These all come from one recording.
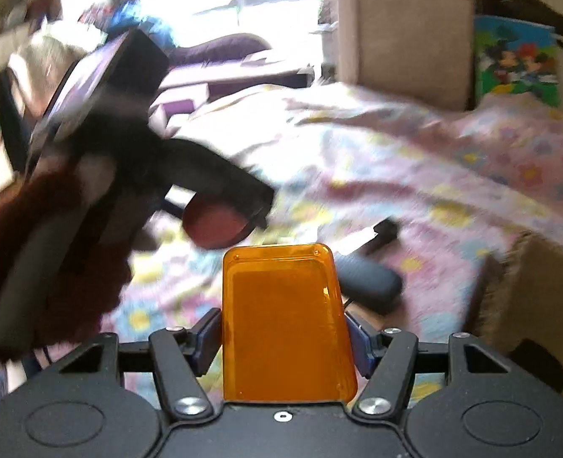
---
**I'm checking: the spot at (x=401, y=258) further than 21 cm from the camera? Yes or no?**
Yes.

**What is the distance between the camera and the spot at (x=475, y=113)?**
58.8 cm.

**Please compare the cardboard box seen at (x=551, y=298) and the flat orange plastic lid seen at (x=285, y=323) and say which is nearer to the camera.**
The flat orange plastic lid.

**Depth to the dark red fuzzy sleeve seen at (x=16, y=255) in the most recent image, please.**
10.9 cm.

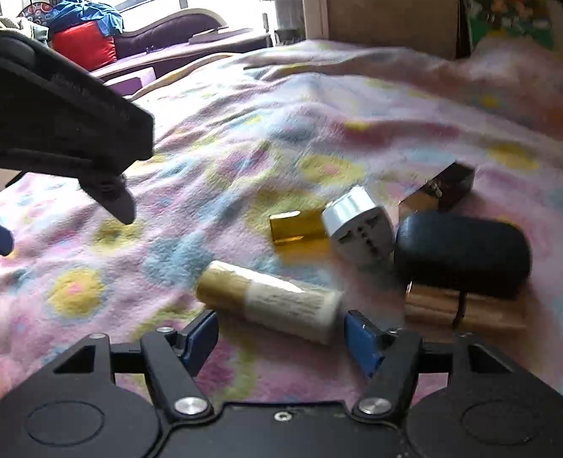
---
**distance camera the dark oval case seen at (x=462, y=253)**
14.9 cm.

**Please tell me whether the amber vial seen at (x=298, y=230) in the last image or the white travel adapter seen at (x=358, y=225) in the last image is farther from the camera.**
The amber vial.

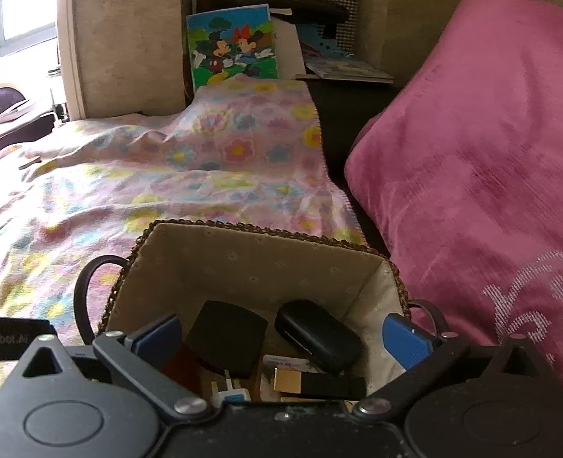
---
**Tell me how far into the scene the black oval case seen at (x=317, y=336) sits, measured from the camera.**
26.7 cm.

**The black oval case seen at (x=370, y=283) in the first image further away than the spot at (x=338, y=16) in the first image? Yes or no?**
No.

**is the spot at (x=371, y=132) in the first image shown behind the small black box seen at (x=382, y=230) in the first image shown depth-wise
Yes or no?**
Yes.

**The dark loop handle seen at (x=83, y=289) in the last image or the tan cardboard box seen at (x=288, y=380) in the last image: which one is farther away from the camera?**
The tan cardboard box.

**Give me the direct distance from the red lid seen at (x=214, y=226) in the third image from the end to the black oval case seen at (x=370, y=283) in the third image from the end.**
15.3 cm.

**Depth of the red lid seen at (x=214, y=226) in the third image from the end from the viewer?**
26.1 cm.

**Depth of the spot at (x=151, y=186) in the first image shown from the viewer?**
17.1 cm.

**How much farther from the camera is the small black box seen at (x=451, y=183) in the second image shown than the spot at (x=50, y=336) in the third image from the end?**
7.2 cm.

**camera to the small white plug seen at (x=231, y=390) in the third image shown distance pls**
22.7 cm.

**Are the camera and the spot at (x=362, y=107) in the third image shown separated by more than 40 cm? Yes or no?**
Yes.

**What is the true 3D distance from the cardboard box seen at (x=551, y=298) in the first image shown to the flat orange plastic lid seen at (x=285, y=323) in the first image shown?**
24.4 cm.

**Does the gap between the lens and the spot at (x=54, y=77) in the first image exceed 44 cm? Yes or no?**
Yes.

